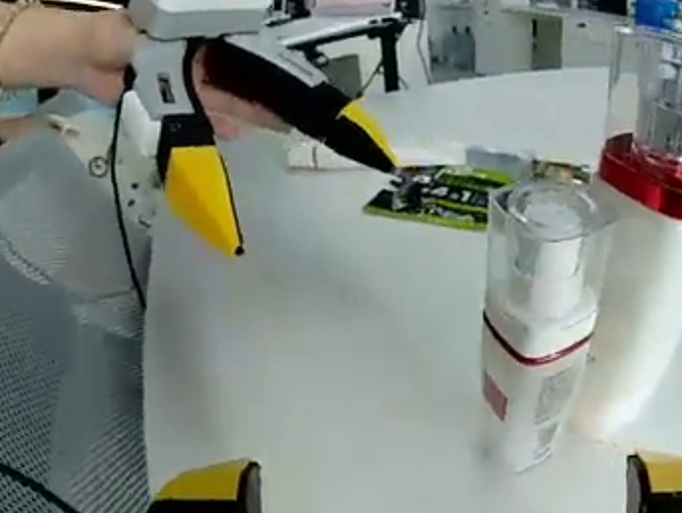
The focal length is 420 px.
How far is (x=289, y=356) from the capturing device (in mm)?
236

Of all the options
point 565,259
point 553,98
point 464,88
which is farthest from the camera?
point 464,88

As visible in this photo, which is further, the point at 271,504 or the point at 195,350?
the point at 195,350

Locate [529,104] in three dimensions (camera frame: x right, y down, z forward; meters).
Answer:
(0.268, -0.232, 0.551)

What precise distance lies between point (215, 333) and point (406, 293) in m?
0.127

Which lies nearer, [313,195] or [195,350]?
[195,350]

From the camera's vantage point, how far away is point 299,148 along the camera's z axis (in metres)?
0.441

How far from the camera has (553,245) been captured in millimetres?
86

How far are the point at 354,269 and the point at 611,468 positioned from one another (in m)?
0.204

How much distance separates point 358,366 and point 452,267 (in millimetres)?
98

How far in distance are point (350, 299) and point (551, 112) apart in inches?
17.20

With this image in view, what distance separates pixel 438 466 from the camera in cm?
16.3

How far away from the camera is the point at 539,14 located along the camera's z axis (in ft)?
8.582

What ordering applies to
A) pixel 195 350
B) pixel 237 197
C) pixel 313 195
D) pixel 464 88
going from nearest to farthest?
pixel 195 350 < pixel 313 195 < pixel 237 197 < pixel 464 88

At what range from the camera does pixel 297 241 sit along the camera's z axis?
33.6 centimetres

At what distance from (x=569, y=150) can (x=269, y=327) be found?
359 millimetres

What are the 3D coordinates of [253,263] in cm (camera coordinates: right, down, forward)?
(-6.9, 0.5, 32.4)

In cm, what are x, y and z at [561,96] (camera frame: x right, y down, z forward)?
(34.1, -26.8, 57.6)

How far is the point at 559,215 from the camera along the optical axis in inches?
3.53

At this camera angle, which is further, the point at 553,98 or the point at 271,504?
the point at 553,98

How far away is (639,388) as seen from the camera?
4.95 inches

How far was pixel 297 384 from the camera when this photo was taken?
0.218 m

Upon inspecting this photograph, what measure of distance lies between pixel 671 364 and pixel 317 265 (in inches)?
9.40
